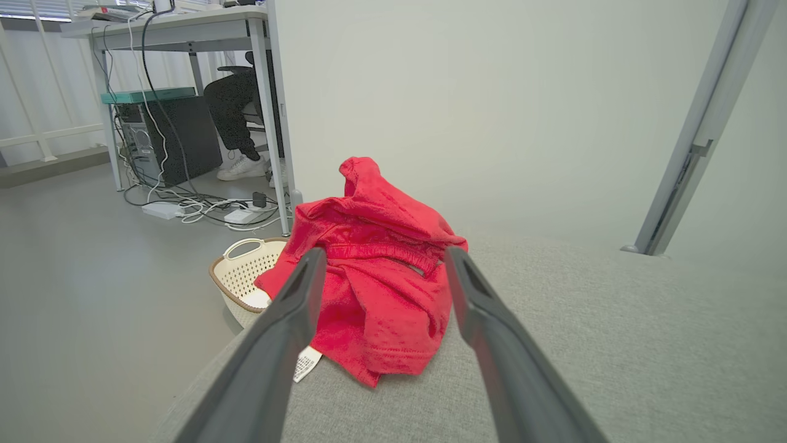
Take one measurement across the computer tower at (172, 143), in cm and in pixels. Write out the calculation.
Actual size ~ 46.5 cm
Opposite edges: (161, 101), (182, 182)
Apparent size = sqrt((182 - 161)**2 + (182 - 101)**2) = 84 px
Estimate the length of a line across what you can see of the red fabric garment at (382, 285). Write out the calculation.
Actual size ~ 19.5 cm
Opposite edges: (294, 214), (443, 335)
Apparent size = sqrt((443 - 294)**2 + (335 - 214)**2) = 192 px
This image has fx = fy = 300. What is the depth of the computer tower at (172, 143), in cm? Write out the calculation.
Distance = focal length * actual size / apparent size = 300 * 46.5 / 84 = 166.1 cm
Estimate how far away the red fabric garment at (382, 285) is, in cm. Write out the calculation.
Distance = focal length * actual size / apparent size = 300 * 19.5 / 192 = 30.5 cm
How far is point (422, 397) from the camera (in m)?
0.232
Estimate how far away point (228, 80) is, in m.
1.799
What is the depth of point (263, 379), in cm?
6.3
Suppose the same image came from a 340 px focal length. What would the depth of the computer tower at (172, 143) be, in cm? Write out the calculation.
Distance = focal length * actual size / apparent size = 340 * 46.5 / 84 = 188.2 cm
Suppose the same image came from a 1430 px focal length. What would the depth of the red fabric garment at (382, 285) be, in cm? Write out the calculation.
Distance = focal length * actual size / apparent size = 1430 * 19.5 / 192 = 145.2 cm
